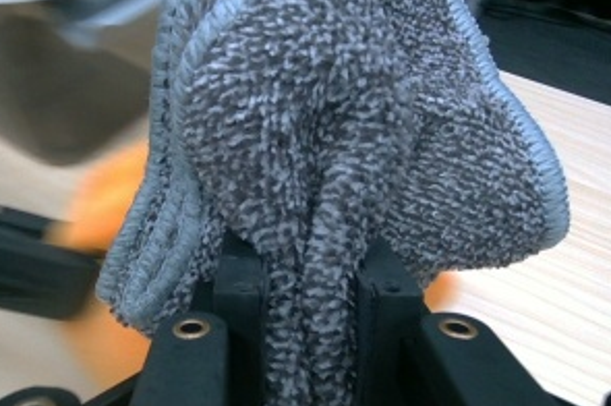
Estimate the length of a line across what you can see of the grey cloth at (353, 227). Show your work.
True size: about 9.2 cm
Edge pixels: (123, 227), (566, 227)
Size in the image = 566 - 123 = 443 px
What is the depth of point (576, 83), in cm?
157.8
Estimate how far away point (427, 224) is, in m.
0.094
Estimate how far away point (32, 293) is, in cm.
13.7
